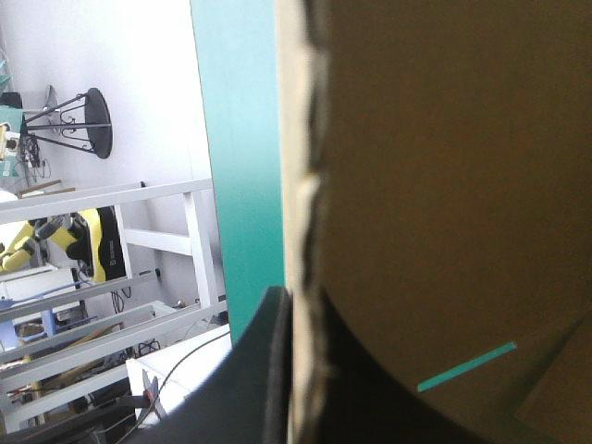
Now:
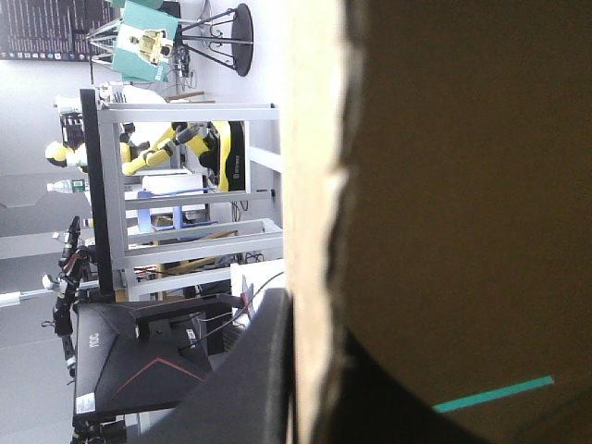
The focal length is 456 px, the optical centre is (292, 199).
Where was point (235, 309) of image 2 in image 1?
[139, 410]
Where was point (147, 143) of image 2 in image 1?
[1, 246]
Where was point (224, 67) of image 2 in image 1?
[81, 152]
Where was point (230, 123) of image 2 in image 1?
[99, 210]
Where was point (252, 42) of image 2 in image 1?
[109, 124]
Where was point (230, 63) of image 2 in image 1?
[88, 147]
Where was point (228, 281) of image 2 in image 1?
[124, 381]
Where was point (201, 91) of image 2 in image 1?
[57, 179]
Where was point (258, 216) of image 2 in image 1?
[145, 301]
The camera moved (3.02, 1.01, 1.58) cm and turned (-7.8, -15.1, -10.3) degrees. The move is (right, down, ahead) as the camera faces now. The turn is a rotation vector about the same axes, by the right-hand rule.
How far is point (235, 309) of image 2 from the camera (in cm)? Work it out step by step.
In image 1: (139, 410)
Lens distortion: small
Without the rotation = (139, 410) rotated by (7.8, 15.1, 10.3) degrees = (242, 312)
Disparity in x = 242 - 235 = 7 px, too small to triangulate
Depth ≈ 171.9 cm
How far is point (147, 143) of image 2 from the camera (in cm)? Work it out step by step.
In image 1: (1, 246)
Lens distortion: small
Without the rotation = (1, 246) rotated by (7.8, 15.1, 10.3) degrees = (150, 145)
Disparity in x = 150 - 147 = 3 px, too small to triangulate
Depth ≈ 352.5 cm
